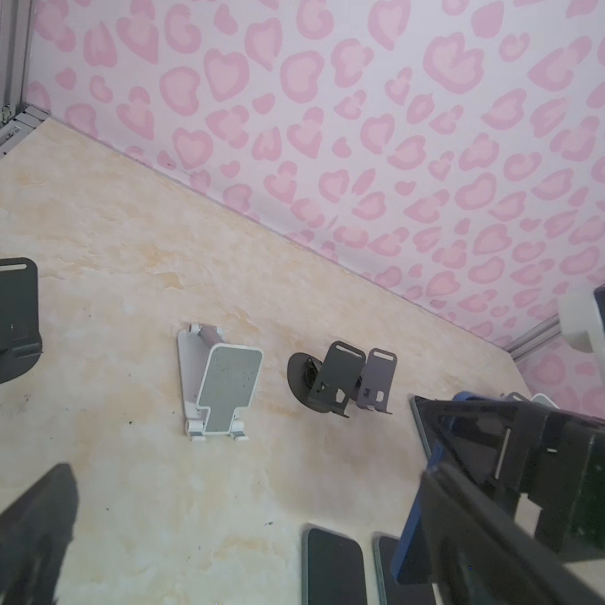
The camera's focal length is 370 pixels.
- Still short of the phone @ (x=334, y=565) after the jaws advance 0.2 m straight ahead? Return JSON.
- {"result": false}
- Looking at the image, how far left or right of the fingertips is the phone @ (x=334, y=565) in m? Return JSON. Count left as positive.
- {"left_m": -0.089}
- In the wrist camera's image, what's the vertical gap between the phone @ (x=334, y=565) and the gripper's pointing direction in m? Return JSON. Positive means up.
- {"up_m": -0.323}
